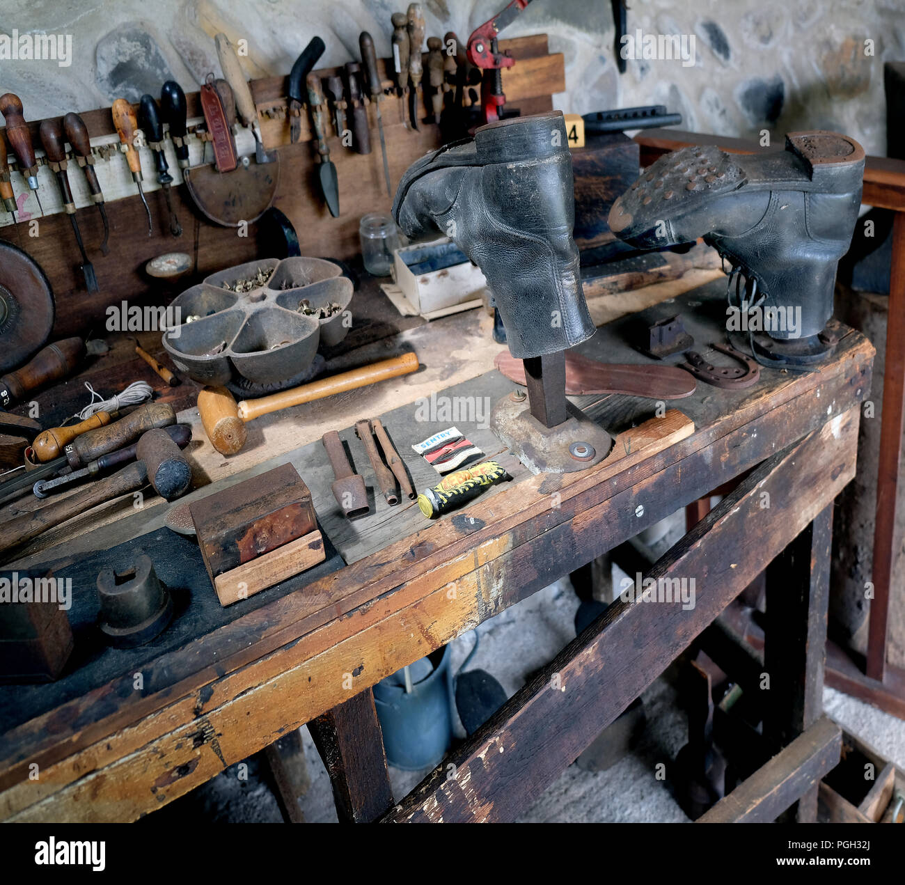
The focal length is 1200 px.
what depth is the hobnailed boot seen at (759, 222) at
~1.464 m
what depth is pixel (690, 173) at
~1.438 m
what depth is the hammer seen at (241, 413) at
~1.562 m
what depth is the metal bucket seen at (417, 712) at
~2.043 m
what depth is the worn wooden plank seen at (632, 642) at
~1.511 m
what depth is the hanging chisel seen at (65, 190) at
~1.754 m
